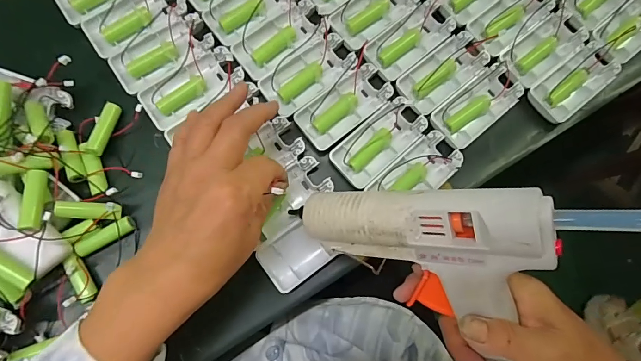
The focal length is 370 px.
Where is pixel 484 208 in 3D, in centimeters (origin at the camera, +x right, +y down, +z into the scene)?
(9.6, 1.7, 21.3)

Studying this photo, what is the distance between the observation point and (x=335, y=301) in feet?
1.385

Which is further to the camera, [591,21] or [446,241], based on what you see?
[591,21]

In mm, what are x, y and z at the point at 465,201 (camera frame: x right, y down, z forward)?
(88, 13, 222)

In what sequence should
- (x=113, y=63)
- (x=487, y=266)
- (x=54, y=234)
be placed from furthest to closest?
1. (x=113, y=63)
2. (x=54, y=234)
3. (x=487, y=266)

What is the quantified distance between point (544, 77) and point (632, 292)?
3.590 ft

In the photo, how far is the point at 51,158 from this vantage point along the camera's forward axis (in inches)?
12.13

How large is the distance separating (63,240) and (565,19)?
51.5 cm

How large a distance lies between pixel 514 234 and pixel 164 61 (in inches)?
12.92

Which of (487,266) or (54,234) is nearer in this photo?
(487,266)

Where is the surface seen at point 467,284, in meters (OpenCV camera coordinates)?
(0.099, 0.070, 0.246)

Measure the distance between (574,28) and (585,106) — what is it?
81 mm

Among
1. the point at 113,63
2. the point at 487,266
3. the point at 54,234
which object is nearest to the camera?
the point at 487,266

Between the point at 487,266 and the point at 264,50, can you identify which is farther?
the point at 264,50

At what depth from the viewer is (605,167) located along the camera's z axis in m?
0.999

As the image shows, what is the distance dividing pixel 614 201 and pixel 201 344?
3.709 feet

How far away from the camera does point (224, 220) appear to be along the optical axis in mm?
241

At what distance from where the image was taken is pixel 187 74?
0.348 metres

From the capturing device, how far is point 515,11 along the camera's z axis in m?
0.366

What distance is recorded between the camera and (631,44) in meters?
0.366

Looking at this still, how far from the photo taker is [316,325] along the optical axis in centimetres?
37.7

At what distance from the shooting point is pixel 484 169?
0.359 meters

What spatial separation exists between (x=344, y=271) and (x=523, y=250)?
174 mm
